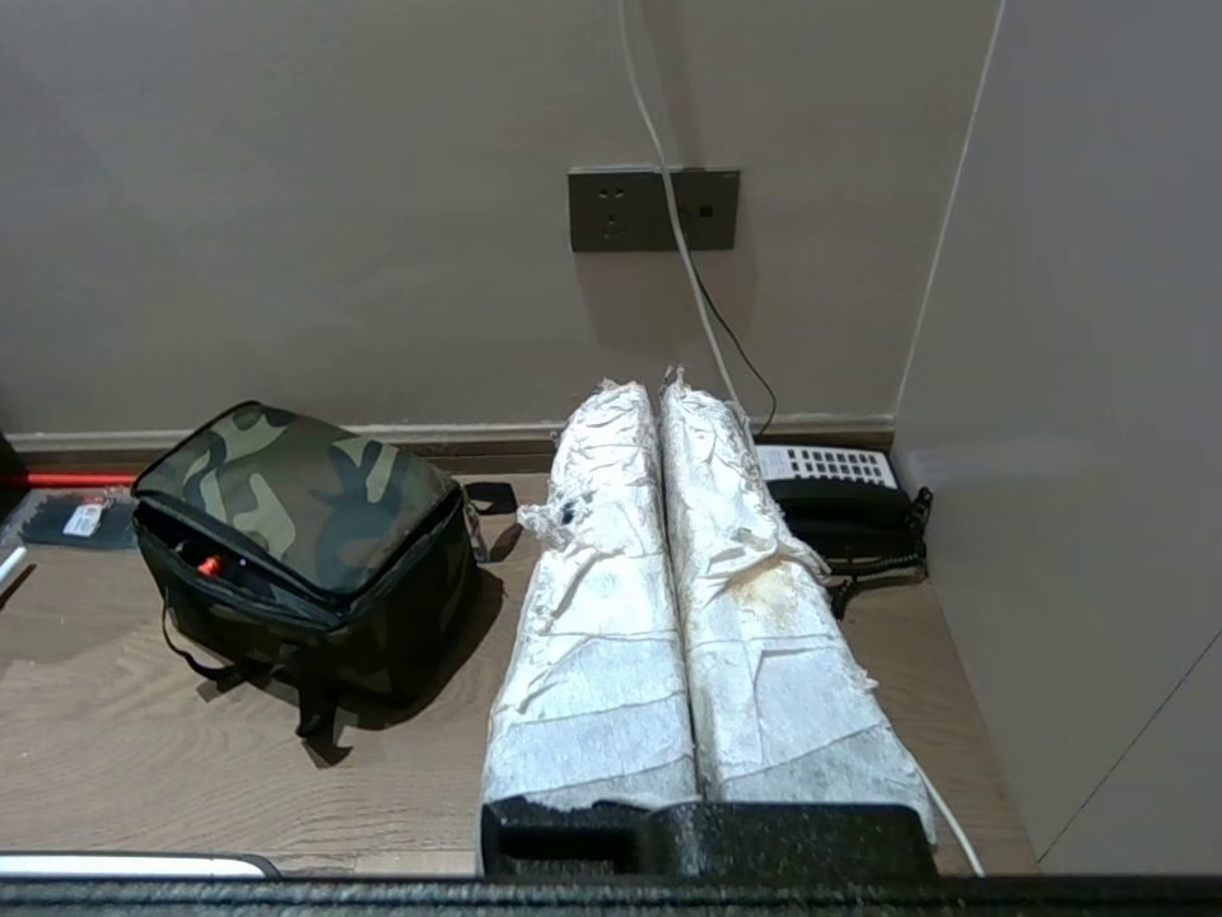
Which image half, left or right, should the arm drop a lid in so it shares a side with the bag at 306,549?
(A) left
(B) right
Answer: A
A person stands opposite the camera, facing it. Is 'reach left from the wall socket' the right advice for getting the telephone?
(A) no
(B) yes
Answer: B
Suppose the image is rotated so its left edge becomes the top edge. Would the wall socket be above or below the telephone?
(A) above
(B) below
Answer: A
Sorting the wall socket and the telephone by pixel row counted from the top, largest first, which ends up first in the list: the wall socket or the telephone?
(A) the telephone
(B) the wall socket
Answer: A
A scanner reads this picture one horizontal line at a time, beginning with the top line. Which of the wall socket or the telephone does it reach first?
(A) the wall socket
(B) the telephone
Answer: A
